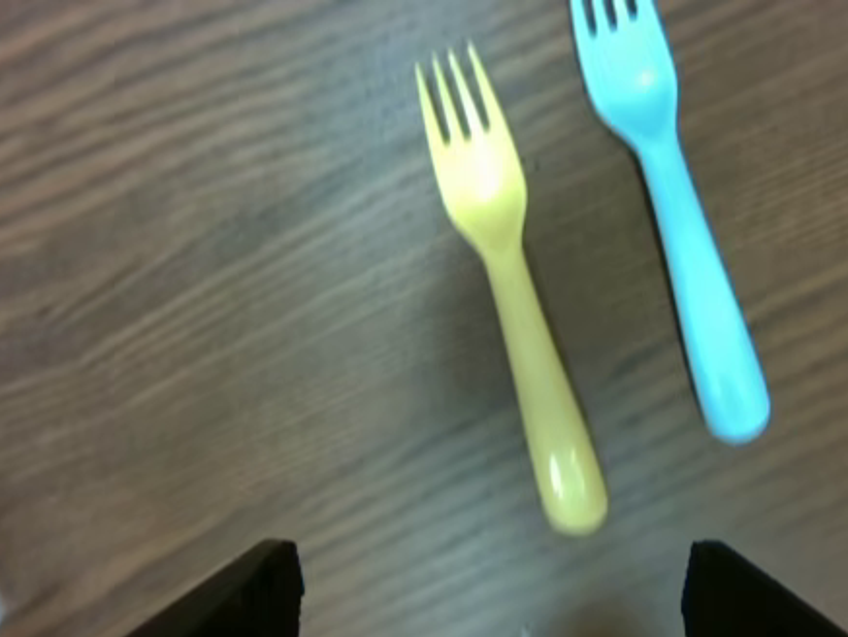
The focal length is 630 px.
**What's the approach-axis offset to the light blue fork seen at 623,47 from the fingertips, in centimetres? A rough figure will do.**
13 cm

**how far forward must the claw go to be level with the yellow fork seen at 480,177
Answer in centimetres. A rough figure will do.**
12 cm

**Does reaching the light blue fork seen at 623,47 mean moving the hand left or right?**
right

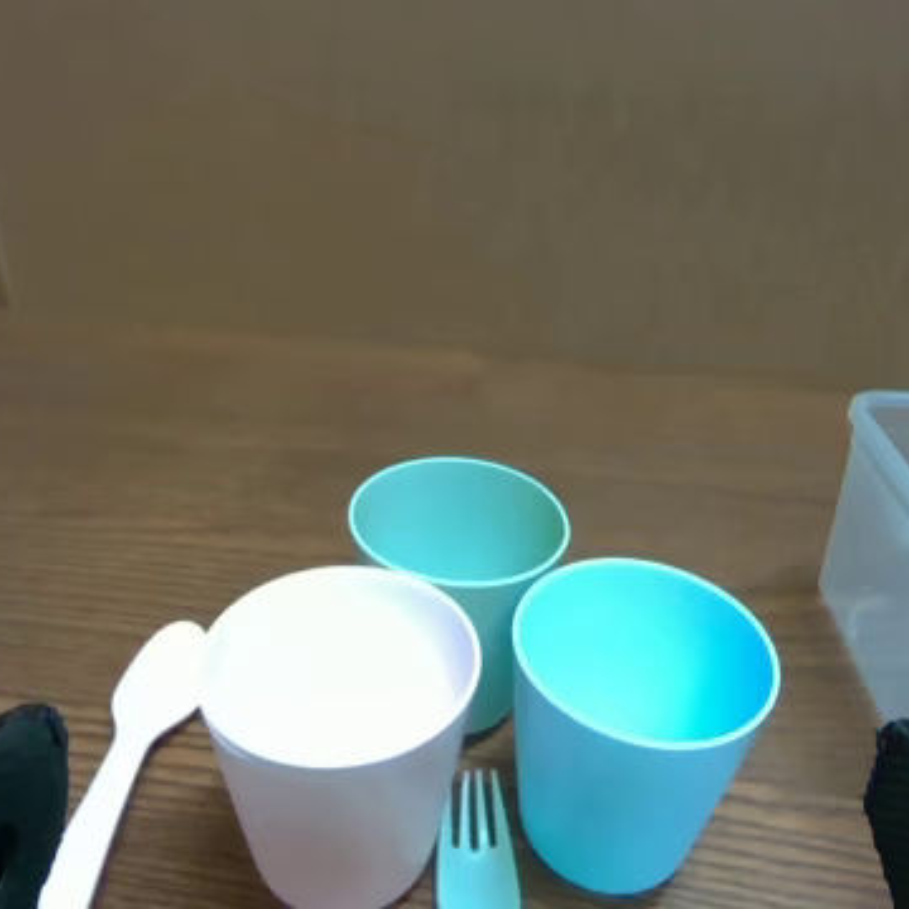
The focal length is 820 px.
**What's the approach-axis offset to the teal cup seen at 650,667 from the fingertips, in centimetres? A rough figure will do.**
15 cm

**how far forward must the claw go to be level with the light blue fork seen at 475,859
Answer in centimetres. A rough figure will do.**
11 cm

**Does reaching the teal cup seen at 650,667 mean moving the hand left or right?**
right

